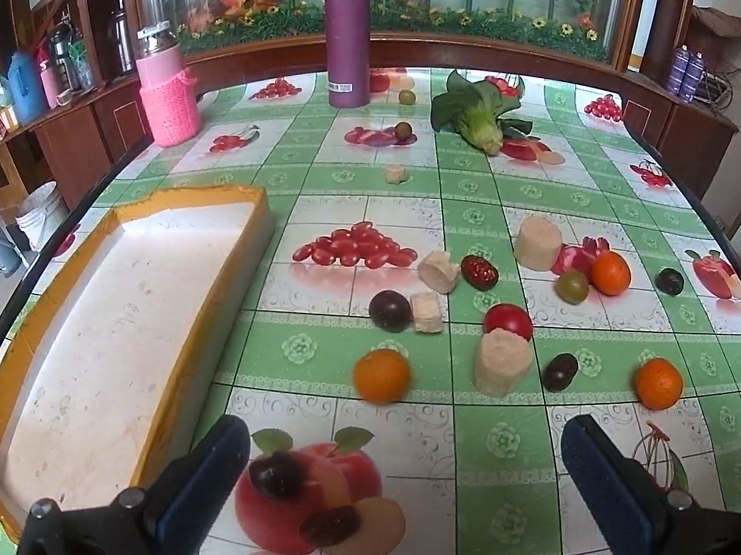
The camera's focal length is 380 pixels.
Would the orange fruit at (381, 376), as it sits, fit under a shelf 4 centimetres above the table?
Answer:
Yep.
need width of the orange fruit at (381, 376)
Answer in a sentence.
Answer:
The estimated width of the orange fruit at (381, 376) is 3.2 centimetres.
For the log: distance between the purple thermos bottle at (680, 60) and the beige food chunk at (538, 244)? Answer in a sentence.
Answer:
The straight-line distance between the purple thermos bottle at (680, 60) and the beige food chunk at (538, 244) is 141.5 centimetres.
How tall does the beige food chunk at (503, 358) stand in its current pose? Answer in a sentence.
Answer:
The beige food chunk at (503, 358) rises 3.1 centimetres from the table.
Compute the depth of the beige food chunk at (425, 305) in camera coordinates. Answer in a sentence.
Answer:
The depth of the beige food chunk at (425, 305) is 22.9 centimetres.
